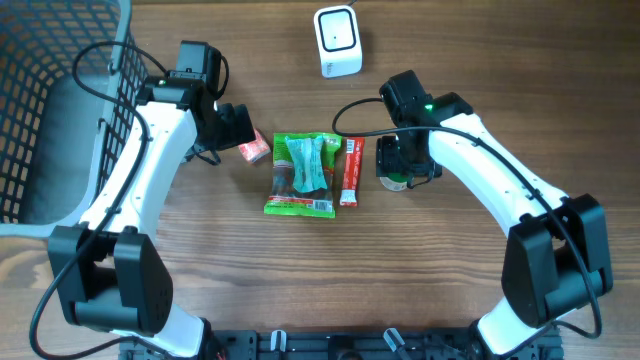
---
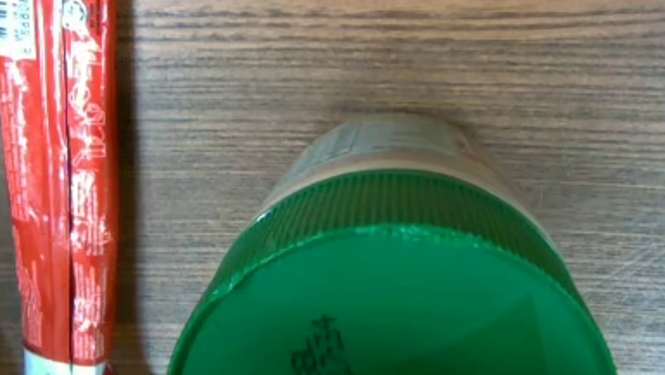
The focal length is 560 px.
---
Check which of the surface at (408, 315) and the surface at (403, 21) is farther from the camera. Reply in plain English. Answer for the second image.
Looks like the surface at (403, 21).
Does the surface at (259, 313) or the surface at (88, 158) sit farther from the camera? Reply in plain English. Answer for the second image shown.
The surface at (88, 158) is further.
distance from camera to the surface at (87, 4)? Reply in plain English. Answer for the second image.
That's 144mm.
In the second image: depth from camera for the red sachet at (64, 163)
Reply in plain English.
The red sachet at (64, 163) sits about 153mm away.
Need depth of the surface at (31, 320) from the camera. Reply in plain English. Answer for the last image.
166mm, roughly.
